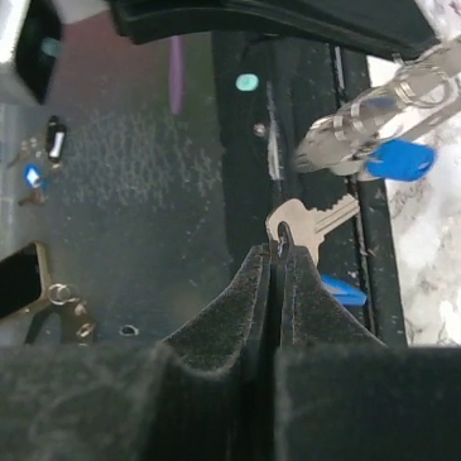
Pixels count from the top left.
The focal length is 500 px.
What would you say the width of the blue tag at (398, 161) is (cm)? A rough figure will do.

2cm.

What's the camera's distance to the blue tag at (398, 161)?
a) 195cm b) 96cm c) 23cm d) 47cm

c

